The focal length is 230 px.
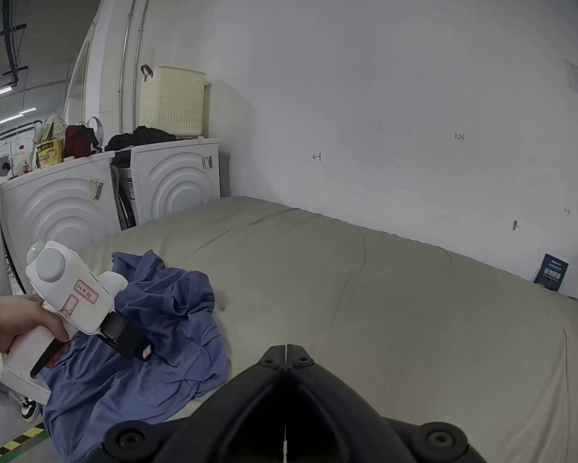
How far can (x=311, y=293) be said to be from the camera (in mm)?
488

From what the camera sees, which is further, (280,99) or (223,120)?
(223,120)

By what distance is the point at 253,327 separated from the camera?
1.262 ft

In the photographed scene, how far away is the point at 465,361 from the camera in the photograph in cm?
29.0

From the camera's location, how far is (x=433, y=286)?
0.53 meters

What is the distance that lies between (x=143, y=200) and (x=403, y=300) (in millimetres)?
1127

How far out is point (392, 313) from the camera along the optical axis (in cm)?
42.7

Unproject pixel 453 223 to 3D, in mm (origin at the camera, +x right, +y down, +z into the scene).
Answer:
(703, -50, 804)

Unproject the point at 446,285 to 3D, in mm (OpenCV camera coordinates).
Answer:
(455, 144, 536)

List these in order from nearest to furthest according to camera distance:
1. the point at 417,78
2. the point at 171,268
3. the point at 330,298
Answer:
the point at 330,298, the point at 171,268, the point at 417,78

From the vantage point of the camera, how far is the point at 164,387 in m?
0.24

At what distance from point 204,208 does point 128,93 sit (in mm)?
1382

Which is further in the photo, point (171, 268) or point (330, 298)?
point (171, 268)

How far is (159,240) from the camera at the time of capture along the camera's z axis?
0.70 m

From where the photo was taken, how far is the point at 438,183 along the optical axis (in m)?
0.80

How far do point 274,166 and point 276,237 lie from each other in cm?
61.8

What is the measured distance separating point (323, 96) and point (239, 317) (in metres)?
1.03

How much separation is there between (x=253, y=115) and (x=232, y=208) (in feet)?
2.00

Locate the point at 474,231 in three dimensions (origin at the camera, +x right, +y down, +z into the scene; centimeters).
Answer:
(79.0, -2.0, 75.3)

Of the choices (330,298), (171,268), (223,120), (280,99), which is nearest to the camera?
(330,298)

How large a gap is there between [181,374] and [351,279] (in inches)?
17.13

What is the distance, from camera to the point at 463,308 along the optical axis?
0.43 meters
